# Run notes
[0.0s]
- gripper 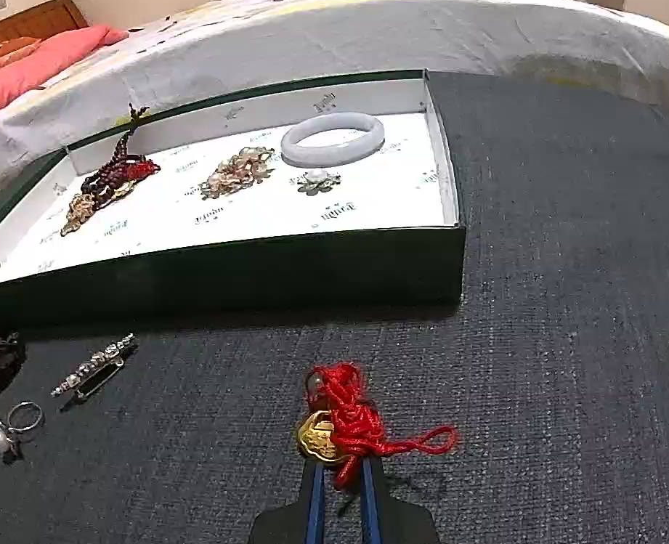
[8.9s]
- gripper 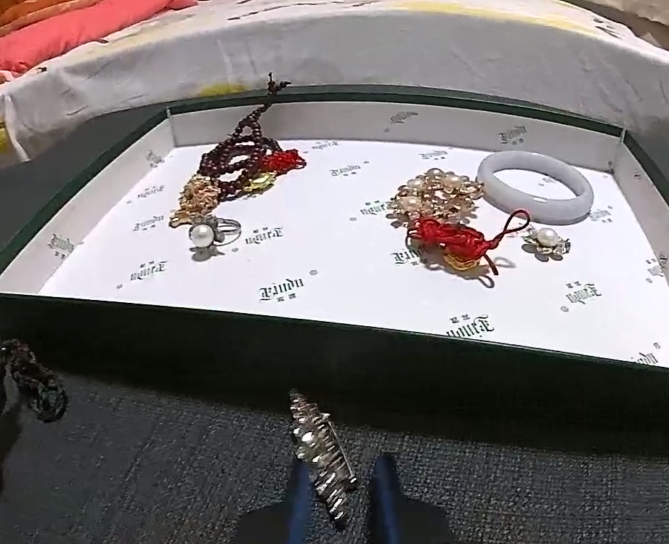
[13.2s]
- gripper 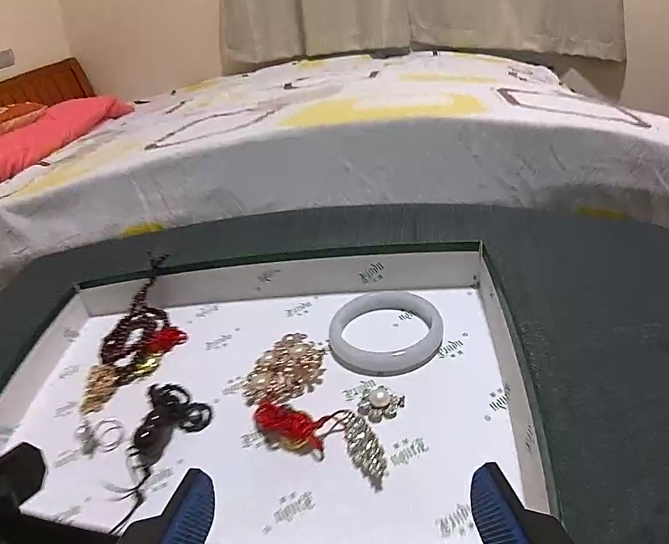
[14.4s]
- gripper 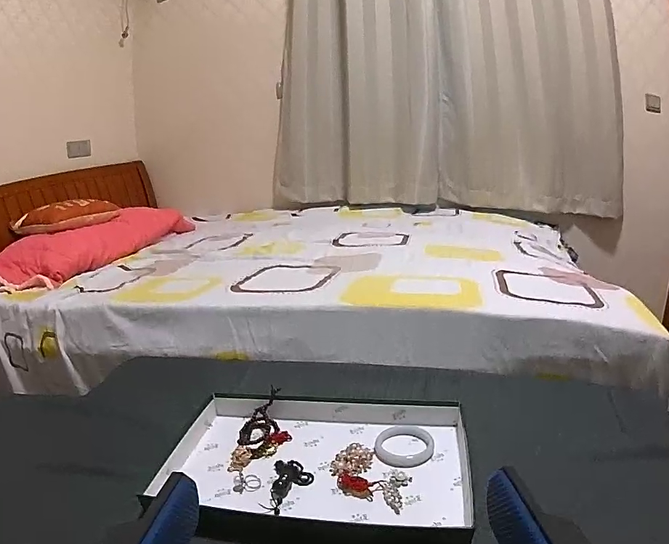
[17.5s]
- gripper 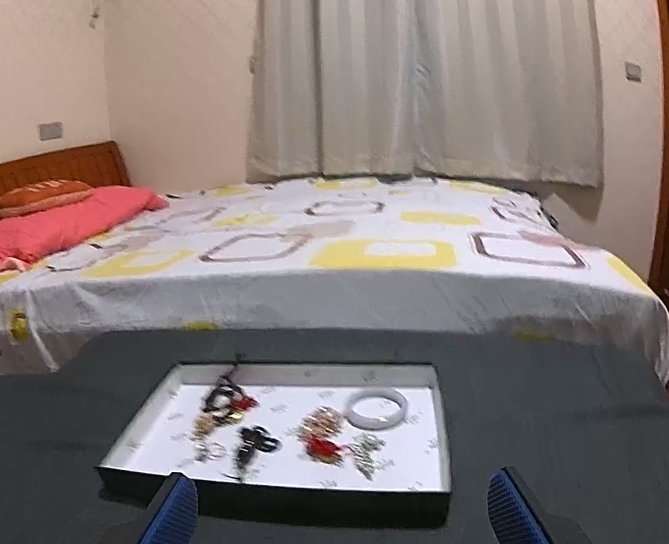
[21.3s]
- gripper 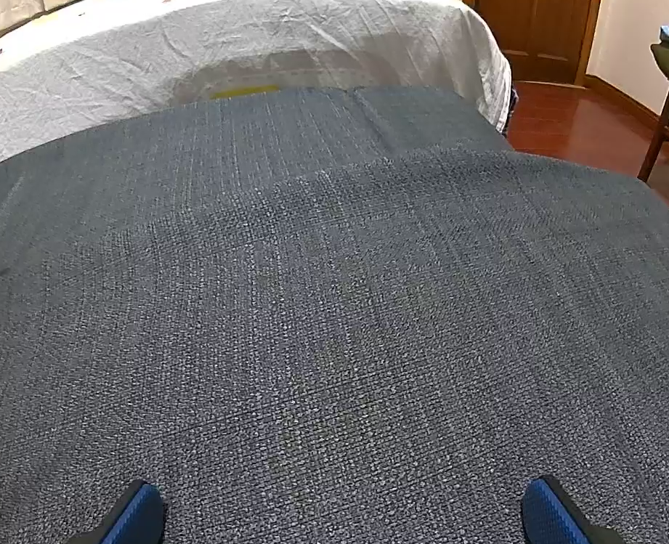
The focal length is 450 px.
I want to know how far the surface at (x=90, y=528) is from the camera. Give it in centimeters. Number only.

9.6

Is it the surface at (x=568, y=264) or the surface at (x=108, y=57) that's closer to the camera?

surface at (x=568, y=264)

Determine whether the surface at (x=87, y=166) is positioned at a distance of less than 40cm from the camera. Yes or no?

yes

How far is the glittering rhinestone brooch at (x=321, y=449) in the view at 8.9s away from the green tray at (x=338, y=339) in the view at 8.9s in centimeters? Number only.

3.4

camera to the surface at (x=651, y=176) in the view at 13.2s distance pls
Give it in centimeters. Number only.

41.0

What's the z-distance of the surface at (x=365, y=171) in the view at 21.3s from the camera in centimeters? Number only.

21.7

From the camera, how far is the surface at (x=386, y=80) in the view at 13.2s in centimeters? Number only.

85.9

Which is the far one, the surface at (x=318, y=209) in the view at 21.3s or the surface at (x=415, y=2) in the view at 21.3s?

surface at (x=415, y=2) in the view at 21.3s

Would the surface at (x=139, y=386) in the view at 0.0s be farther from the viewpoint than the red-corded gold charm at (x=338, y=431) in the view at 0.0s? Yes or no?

yes

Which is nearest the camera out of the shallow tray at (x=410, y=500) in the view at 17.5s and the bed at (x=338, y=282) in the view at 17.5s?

shallow tray

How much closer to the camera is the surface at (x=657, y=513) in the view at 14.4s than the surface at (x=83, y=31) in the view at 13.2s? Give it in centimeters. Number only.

147.1

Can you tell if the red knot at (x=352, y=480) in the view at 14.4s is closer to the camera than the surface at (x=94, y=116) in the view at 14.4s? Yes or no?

yes

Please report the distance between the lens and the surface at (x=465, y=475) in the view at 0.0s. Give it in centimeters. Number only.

11.4

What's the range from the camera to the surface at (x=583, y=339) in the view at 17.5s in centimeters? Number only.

64.0

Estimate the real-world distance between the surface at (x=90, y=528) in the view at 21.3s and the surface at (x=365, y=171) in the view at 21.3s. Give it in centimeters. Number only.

18.9

